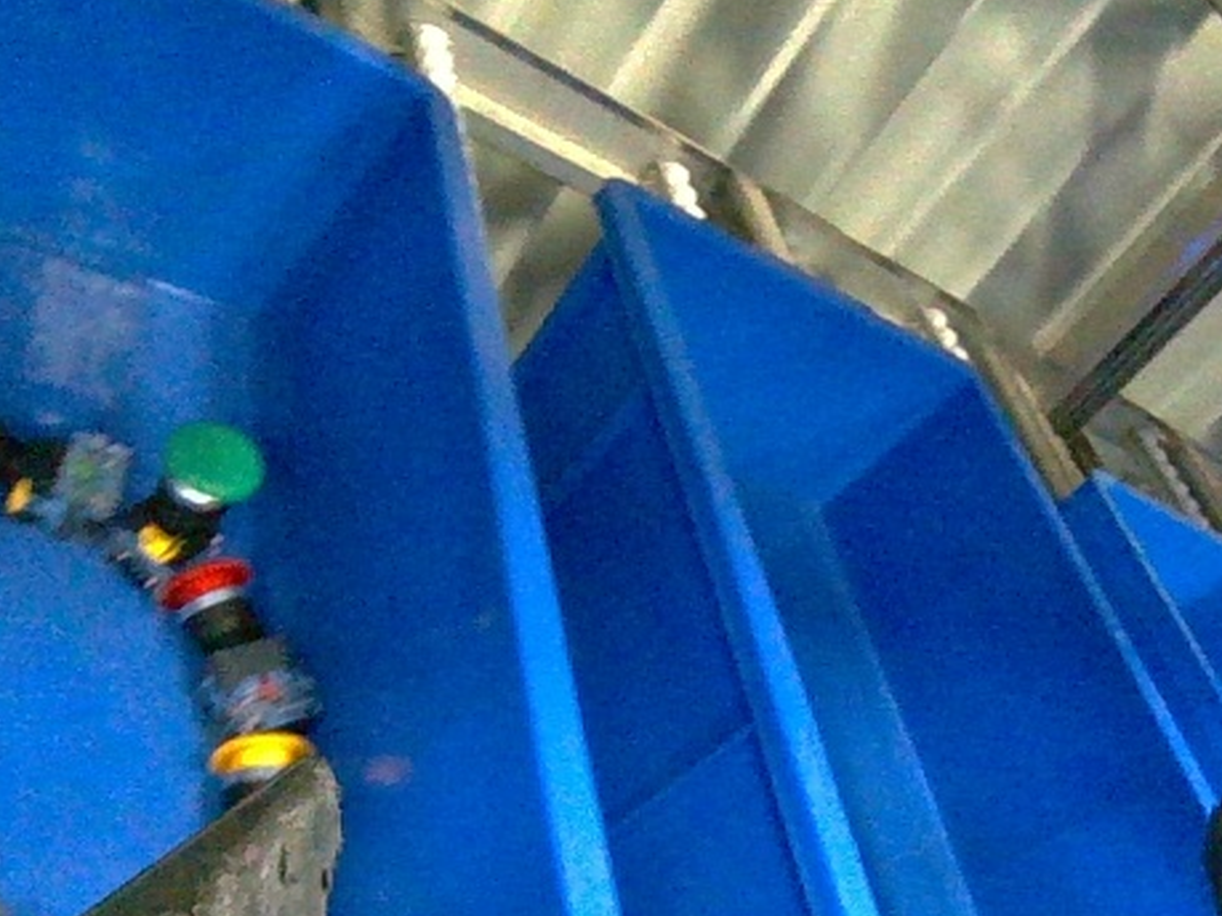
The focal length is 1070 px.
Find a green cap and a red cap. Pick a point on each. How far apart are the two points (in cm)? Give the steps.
Green cap: pixel (216, 461), depth ≈ 42.6 cm
Red cap: pixel (222, 573), depth ≈ 43.0 cm
Offset across the image ≈ 4.5 cm
Depth offset = 43.0 - 42.6 = 0.4 cm
Distance = √(offset across the image² + depth offset²) = √(4.5² + 0.4²) = 4.5 cm
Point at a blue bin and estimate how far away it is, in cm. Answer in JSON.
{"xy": [126, 201], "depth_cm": 49.3}
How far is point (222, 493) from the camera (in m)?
0.423
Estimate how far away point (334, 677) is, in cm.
41.5
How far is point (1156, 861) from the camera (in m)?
0.569
